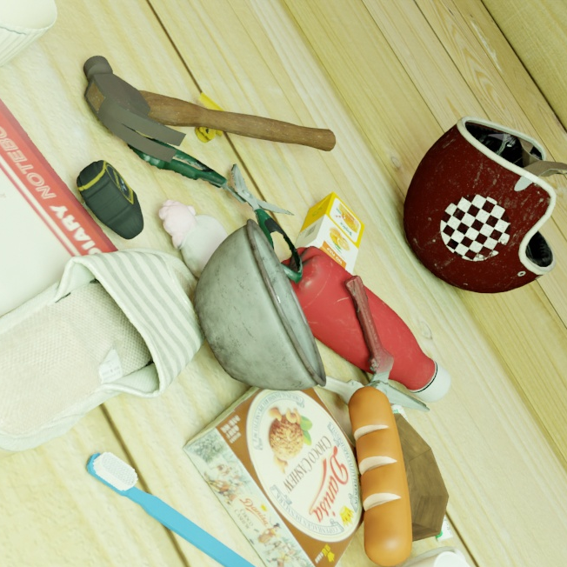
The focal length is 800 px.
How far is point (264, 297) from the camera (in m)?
0.606
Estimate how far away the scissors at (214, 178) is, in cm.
77.2
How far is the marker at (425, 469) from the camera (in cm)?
82.8
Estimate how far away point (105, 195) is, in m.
0.640
